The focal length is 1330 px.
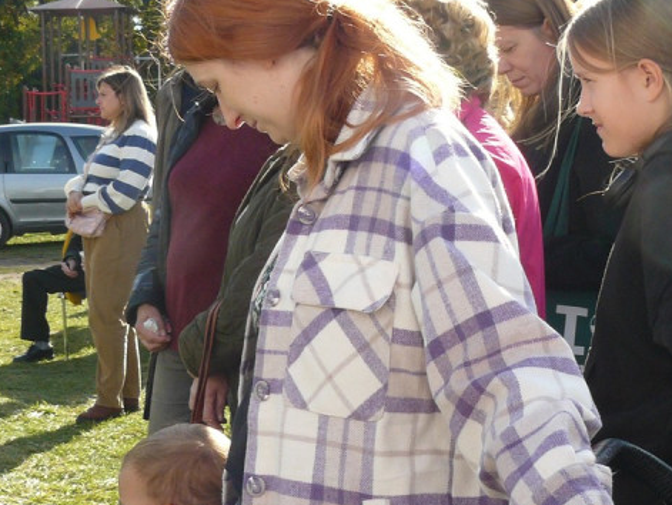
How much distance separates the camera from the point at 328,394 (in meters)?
1.95

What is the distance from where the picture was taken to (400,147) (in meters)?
2.00

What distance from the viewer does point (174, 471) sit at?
9.15 ft

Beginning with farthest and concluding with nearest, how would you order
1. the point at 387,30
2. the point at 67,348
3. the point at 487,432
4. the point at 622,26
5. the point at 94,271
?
1. the point at 67,348
2. the point at 94,271
3. the point at 622,26
4. the point at 387,30
5. the point at 487,432

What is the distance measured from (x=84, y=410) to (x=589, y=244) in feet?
17.5

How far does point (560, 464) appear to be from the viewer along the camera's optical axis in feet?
5.41

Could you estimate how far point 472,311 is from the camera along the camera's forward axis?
6.09ft

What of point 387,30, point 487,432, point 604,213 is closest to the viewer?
point 487,432

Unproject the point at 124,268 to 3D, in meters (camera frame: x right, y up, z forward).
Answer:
(-1.25, -0.10, 7.96)

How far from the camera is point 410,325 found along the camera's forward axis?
194cm

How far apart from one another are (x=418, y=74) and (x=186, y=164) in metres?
2.37

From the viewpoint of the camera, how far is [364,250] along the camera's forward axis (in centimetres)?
197

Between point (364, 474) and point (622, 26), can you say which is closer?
point (364, 474)

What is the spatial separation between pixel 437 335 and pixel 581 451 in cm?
30

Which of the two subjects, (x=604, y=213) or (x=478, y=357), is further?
(x=604, y=213)

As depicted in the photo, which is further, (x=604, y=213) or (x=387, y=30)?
(x=604, y=213)

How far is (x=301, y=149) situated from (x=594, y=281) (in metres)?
1.50

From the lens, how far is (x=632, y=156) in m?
2.73

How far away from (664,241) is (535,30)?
1169 mm

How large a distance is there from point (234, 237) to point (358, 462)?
1630mm

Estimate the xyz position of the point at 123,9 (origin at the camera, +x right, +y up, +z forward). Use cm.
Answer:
(-480, 550, 3049)

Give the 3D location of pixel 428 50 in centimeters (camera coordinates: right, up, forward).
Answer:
(15, 33, 219)

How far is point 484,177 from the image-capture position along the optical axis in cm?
203
